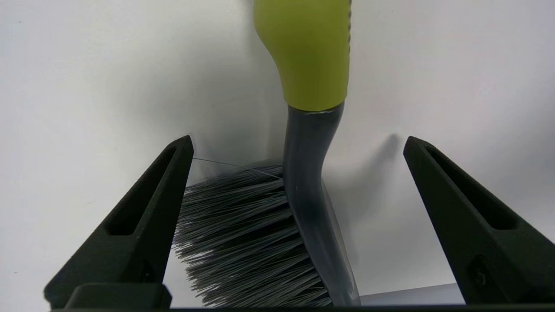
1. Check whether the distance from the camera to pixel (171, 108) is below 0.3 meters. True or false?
true
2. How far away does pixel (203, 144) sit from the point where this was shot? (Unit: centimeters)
~13.3 centimeters
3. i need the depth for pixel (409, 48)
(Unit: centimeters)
~10.6 centimeters
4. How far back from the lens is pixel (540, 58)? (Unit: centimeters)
~10.9 centimeters
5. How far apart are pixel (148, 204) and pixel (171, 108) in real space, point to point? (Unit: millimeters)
~54 millimeters
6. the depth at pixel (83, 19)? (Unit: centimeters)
~9.8 centimeters
